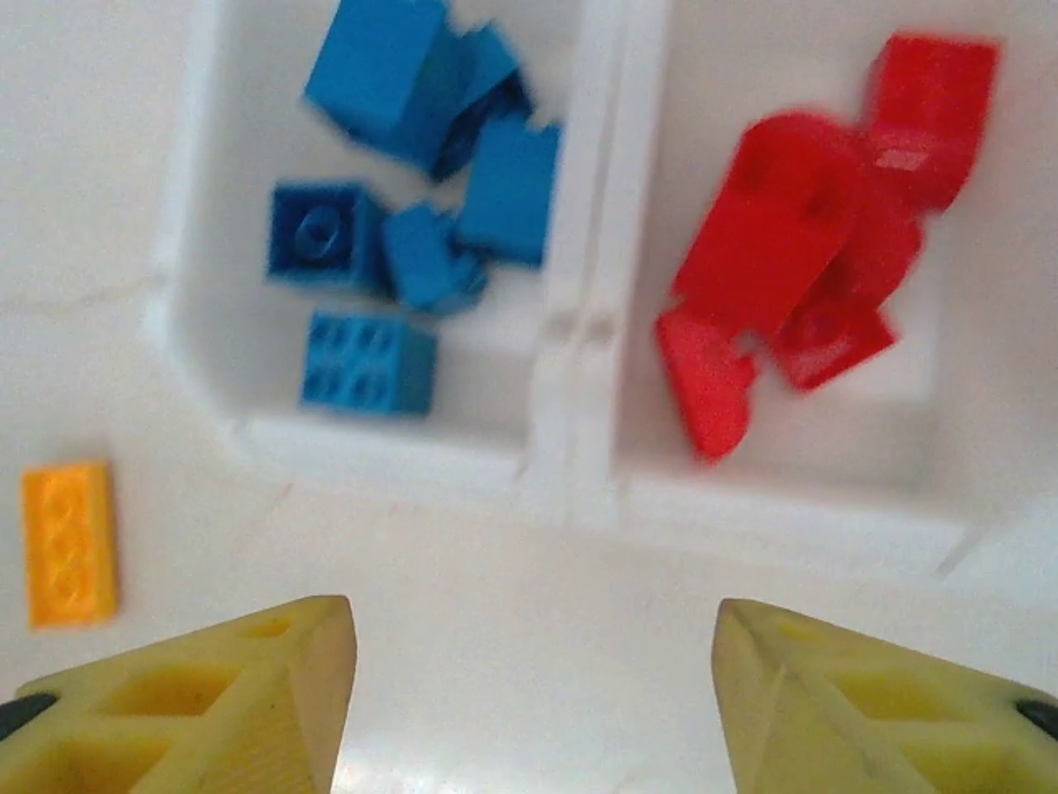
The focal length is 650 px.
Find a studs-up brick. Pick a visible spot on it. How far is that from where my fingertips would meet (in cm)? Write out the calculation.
Where the fingertips would meet: at (535, 629), depth ≈ 9.4 cm
Studs-up brick: at (369, 364), depth ≈ 20.4 cm
Forward = object depth − fingertip depth = 20.4 − 9.4 = 11.0 cm
Right of the fingertips ≈ -5.0 cm
Down from the fingertips ≈ -4.4 cm
Distance = √(forward² + right² + down²) = √(11.0² + (-5.0)² + (-4.4)²) = 12.9 cm
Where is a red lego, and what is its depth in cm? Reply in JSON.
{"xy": [931, 83], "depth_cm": 19.2}
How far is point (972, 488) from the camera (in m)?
0.175
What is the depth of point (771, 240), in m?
0.159
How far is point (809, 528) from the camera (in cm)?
17.6
